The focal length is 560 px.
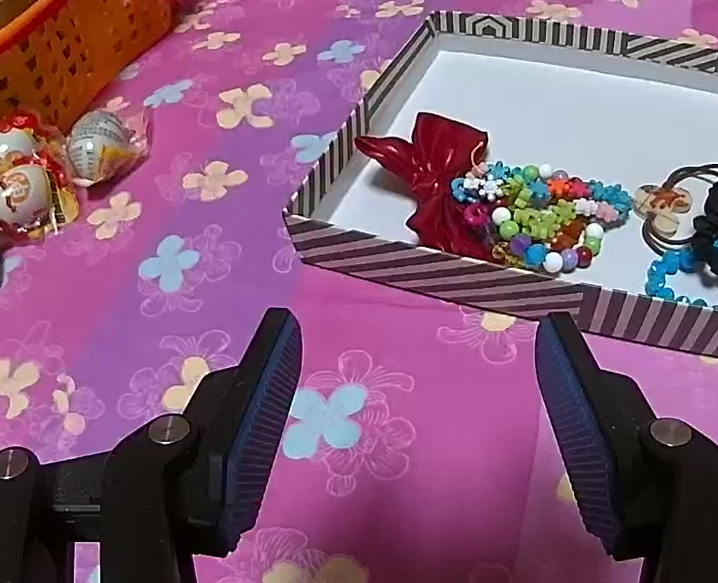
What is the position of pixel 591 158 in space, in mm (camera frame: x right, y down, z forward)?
(139, -77, 308)

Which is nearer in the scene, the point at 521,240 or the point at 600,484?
the point at 600,484

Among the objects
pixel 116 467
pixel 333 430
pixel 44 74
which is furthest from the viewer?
pixel 44 74

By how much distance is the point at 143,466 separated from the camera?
76 mm

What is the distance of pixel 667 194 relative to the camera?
0.274 m

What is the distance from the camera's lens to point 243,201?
0.336 m

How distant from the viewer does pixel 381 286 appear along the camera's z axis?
28.1cm

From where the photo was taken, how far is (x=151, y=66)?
47.8 cm

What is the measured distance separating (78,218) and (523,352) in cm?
29.8

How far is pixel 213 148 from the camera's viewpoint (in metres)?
0.376

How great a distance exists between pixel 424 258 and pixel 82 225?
242mm

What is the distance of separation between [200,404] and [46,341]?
0.254 m

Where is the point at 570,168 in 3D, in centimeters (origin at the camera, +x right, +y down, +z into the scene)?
(12.4, -7.0, 30.7)

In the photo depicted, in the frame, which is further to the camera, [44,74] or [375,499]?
[44,74]

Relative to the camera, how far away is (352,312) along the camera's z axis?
27.4cm

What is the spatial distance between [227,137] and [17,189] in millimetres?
156

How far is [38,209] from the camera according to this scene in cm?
33.8
